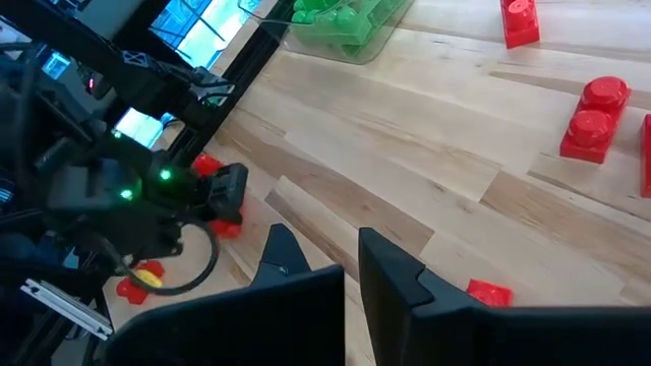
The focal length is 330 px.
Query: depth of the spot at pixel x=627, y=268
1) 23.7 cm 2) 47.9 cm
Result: 1
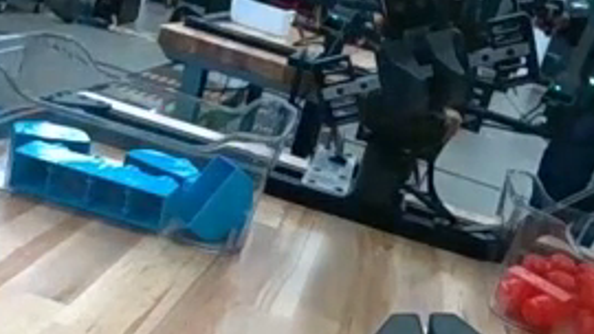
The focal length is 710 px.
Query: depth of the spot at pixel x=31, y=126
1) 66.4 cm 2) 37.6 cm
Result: 1
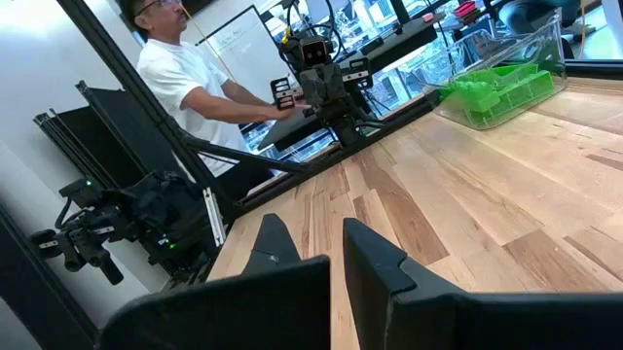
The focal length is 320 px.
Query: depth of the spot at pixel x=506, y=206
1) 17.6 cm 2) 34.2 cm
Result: 2
